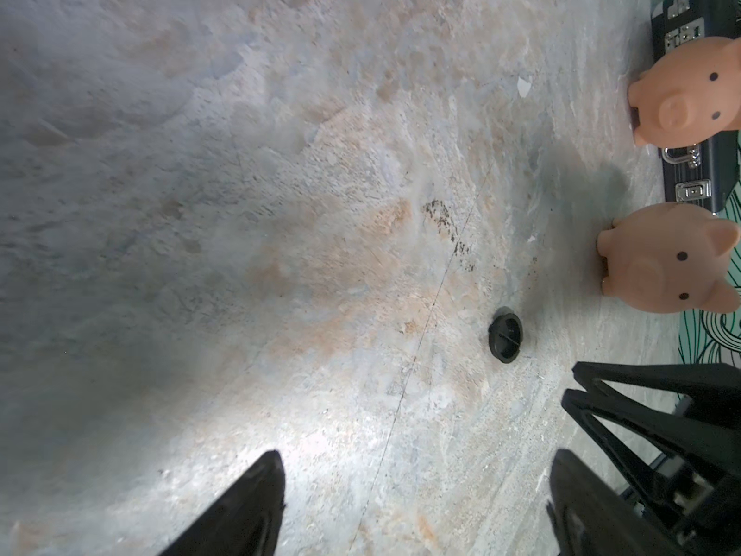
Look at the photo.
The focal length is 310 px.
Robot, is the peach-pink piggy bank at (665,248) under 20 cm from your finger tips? no
